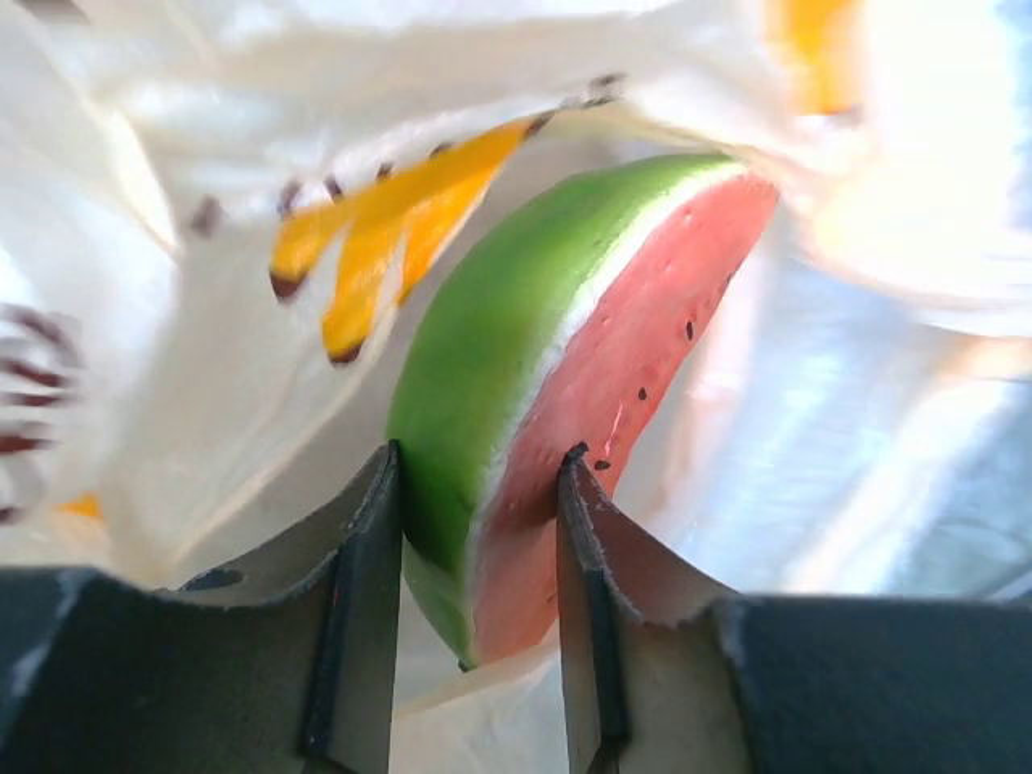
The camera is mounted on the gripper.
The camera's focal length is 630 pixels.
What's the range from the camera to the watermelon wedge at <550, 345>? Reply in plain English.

The estimated depth of the watermelon wedge at <550, 345> from the camera is 11.5 cm.

